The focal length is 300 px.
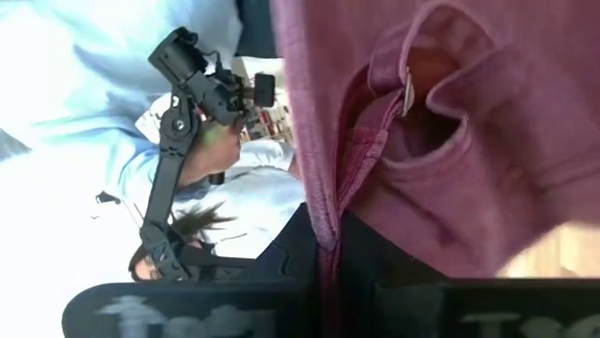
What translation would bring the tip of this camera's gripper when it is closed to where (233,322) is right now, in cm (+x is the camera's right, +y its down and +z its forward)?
(-1.8, -0.1, -7.5)

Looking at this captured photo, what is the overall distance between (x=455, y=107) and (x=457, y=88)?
0.033 feet

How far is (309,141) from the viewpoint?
80 mm

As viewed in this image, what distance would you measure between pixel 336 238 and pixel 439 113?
0.119m

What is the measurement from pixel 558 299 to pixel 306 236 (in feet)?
0.172

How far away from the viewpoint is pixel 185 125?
341 mm

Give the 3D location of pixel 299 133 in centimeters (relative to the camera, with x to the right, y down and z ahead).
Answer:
(0.1, -0.9, 8.0)

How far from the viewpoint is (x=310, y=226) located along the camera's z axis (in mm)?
85

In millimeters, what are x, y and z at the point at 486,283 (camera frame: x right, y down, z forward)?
(22, 13, 36)

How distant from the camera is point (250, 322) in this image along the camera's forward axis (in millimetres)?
35

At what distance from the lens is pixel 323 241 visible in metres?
0.082

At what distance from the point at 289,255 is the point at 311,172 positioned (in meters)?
0.023

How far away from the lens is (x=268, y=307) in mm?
34

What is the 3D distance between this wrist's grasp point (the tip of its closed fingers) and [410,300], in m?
0.062

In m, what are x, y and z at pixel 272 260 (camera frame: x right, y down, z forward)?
(-0.005, 0.020, 0.066)

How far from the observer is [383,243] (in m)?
0.074

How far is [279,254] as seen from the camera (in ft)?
0.224

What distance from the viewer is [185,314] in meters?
0.034

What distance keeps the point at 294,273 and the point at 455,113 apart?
14.8cm
